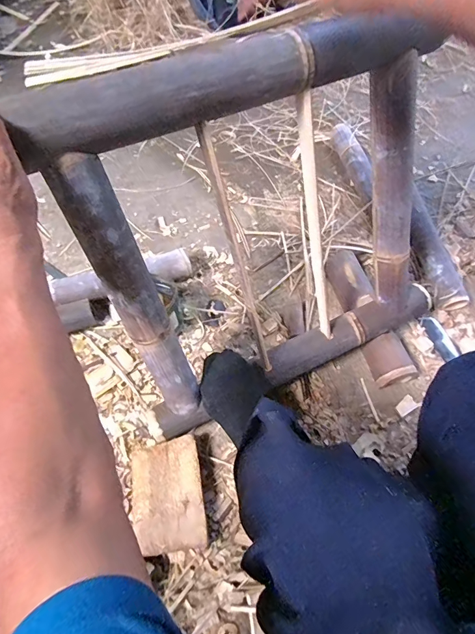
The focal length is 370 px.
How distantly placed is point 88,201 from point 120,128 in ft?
0.274

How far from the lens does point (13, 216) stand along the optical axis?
1.070 ft

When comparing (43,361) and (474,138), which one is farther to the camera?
(474,138)

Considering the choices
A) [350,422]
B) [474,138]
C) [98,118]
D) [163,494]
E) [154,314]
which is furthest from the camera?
[474,138]

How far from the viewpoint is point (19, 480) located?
237 millimetres

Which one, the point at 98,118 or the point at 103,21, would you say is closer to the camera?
the point at 98,118

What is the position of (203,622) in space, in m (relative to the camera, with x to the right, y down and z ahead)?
(-0.052, 0.474, 0.587)

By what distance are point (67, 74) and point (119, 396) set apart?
3.509 feet

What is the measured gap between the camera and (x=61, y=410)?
0.269 m

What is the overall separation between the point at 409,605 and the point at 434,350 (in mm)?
579

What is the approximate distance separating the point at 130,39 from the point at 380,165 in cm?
114.8

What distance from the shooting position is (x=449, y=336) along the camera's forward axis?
79.9 cm

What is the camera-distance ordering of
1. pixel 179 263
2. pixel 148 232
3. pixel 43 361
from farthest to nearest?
1. pixel 148 232
2. pixel 179 263
3. pixel 43 361

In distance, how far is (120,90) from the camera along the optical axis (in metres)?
0.349

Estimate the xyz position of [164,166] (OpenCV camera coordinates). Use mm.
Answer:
(-208, -428, 1036)

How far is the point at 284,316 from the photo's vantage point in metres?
0.798

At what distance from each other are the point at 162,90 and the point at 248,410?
0.499 metres

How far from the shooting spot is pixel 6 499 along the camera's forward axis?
0.231m

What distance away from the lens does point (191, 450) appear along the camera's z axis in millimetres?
656

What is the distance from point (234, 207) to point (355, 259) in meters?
0.340

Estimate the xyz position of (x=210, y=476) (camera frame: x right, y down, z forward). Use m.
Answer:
(-0.048, 0.287, 0.674)

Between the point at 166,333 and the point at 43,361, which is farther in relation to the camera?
the point at 166,333

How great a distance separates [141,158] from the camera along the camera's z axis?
1049 millimetres
